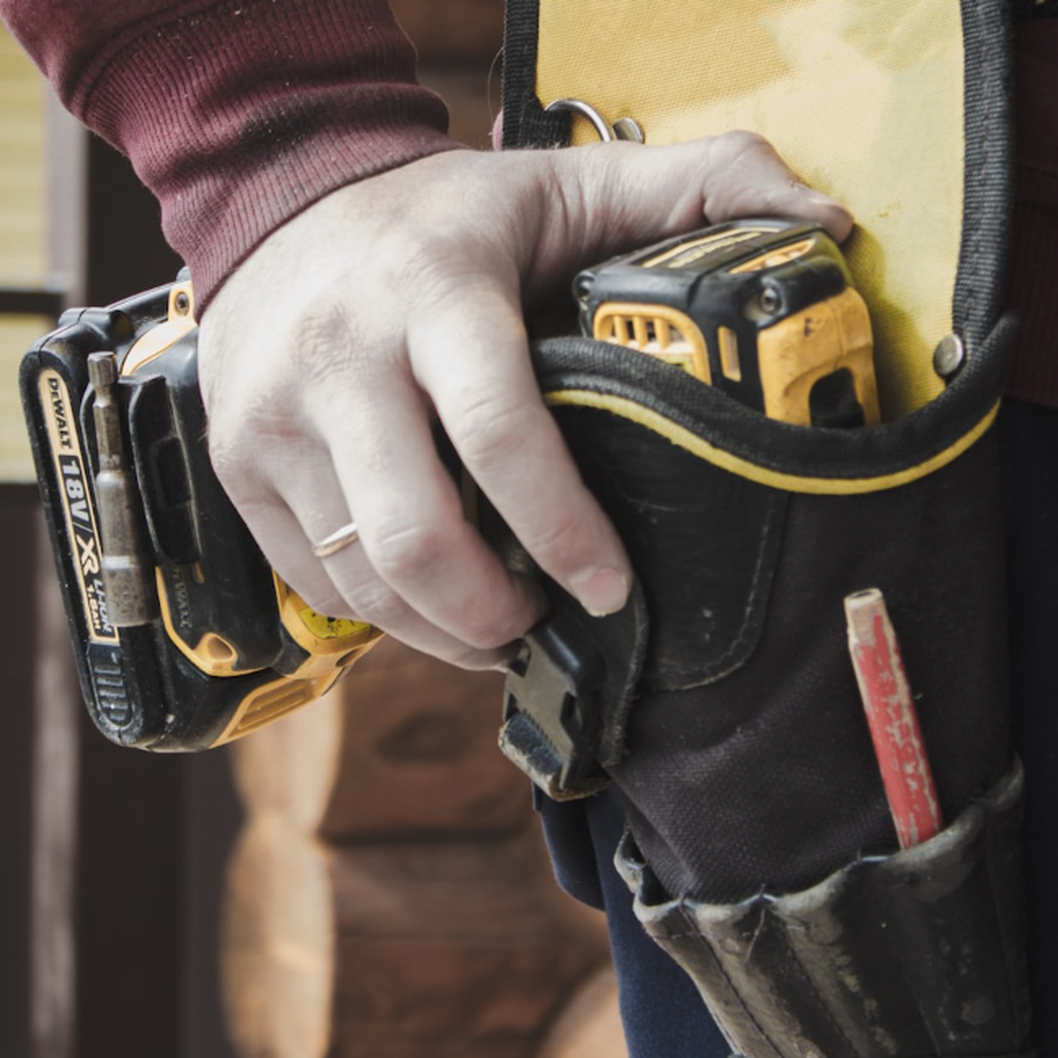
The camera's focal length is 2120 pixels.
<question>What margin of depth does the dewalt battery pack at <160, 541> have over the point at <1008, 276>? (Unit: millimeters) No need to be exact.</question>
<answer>88 millimetres.</answer>
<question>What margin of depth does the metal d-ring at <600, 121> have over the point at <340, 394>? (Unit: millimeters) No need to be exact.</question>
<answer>71 millimetres.</answer>
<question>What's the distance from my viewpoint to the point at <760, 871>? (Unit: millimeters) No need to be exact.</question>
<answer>455 millimetres.</answer>
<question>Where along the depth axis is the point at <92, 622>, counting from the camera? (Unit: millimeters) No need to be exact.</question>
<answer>577 millimetres.</answer>
